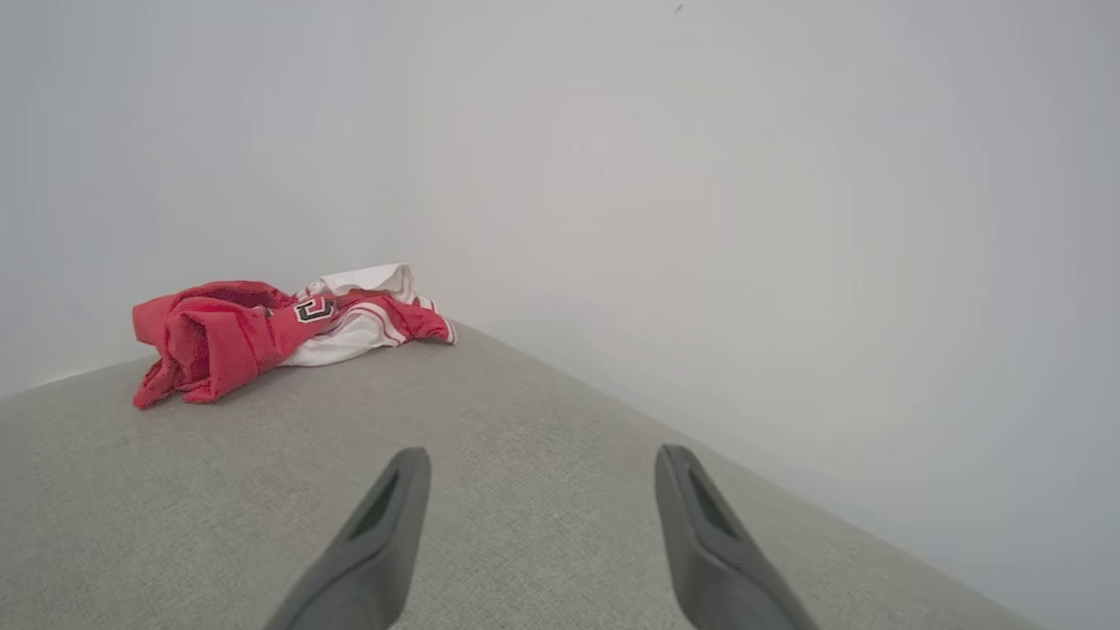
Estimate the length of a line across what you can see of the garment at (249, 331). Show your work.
Physical size ~ 24.3 cm
Opposite edges: (158, 354), (414, 292)
Apparent size = sqrt((414 - 158)**2 + (354 - 292)**2) = 263 px
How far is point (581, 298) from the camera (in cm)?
68.4
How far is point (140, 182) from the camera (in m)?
0.75
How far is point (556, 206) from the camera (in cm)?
67.1
